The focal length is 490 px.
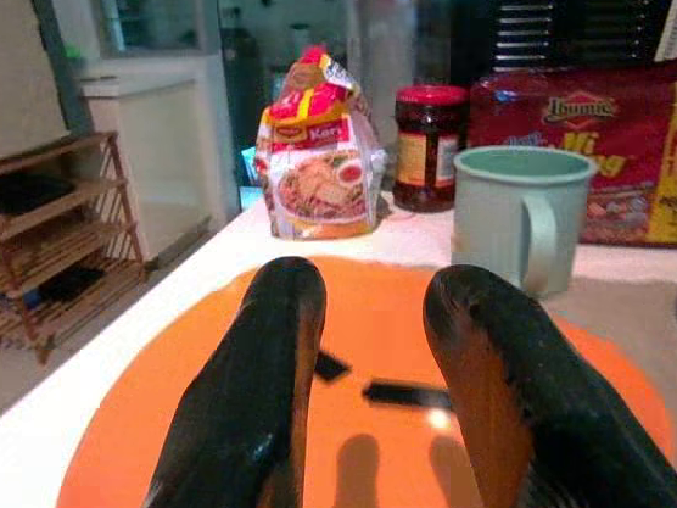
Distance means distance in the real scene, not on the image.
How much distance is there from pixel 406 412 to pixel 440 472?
0.032 m

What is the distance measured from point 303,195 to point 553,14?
0.332 metres

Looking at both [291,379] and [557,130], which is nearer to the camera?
[291,379]

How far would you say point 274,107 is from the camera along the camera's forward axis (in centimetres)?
37.3

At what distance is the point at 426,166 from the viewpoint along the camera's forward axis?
0.428m

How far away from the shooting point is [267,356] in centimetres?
6.5

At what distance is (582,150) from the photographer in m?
0.347

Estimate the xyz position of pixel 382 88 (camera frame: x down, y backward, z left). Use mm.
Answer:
(-161, -478, -43)

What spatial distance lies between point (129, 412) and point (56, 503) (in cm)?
4.7

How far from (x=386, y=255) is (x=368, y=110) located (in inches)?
4.60

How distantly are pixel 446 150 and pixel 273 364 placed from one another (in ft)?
1.268

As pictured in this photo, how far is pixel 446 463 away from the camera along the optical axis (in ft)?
0.627

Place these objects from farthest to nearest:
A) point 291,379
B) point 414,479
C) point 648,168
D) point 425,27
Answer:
point 425,27
point 648,168
point 414,479
point 291,379

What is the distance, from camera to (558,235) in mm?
279

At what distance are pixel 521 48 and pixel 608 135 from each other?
0.218m

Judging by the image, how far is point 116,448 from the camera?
0.648ft

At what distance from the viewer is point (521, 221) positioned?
0.279 meters

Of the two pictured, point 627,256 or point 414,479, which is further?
point 627,256

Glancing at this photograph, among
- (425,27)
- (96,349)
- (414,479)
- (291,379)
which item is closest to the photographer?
(291,379)

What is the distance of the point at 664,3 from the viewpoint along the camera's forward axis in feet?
1.544

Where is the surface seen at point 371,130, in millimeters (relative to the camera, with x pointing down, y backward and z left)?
(-97, -387, -26)

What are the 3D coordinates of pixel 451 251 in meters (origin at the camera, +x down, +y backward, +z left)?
(-0.002, -0.375, -0.085)

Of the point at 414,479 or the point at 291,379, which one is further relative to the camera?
the point at 414,479
